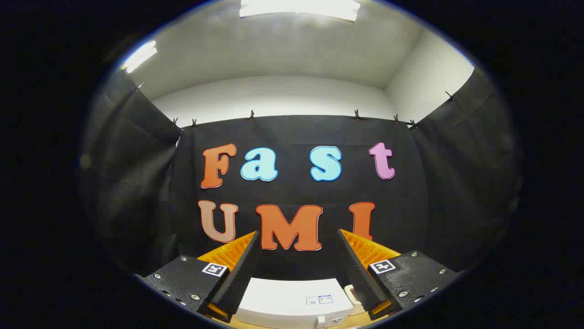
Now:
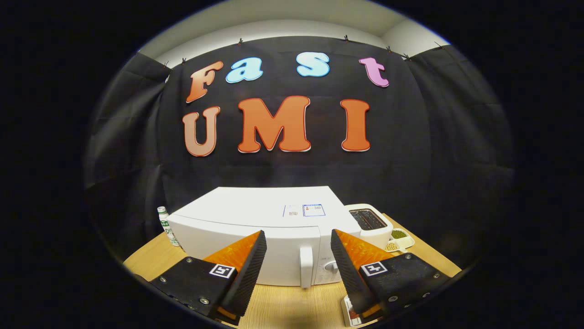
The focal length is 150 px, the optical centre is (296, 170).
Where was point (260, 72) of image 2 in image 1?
[275, 172]
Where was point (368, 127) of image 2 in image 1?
[372, 225]
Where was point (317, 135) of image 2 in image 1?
[327, 237]
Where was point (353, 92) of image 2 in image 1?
[361, 191]
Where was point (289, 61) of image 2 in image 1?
[302, 159]
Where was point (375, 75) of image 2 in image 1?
[383, 166]
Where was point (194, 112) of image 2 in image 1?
[210, 201]
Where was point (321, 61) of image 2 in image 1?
[333, 159]
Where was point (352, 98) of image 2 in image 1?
[360, 200]
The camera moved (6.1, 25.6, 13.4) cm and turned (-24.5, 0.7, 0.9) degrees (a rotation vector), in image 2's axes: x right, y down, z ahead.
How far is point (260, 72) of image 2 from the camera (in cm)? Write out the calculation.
Match in image 1: (275, 172)
Lens distortion: too large to triangulate
Depth ~ 59.0 cm
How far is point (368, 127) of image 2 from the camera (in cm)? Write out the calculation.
Match in image 1: (372, 225)
Lens distortion: too large to triangulate
Depth ~ 64.0 cm
